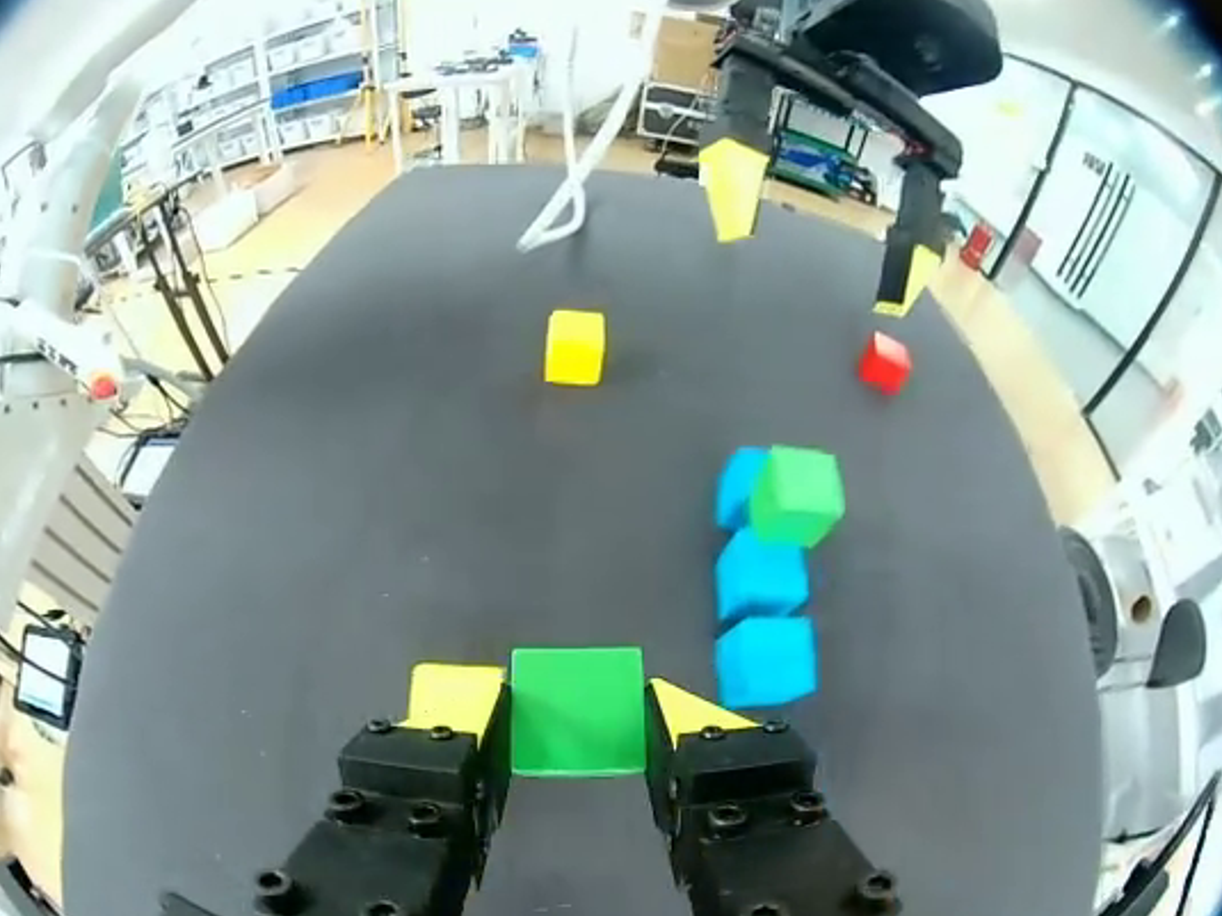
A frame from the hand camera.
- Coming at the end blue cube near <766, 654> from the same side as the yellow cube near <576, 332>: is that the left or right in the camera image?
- left
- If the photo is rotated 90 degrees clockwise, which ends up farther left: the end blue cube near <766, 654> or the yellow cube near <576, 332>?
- the end blue cube
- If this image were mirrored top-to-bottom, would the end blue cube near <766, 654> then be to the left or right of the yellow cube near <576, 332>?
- right
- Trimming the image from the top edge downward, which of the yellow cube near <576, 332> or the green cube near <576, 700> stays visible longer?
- the green cube
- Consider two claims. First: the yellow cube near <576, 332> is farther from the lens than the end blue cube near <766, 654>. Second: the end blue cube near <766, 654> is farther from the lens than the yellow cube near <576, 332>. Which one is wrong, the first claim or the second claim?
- the second claim
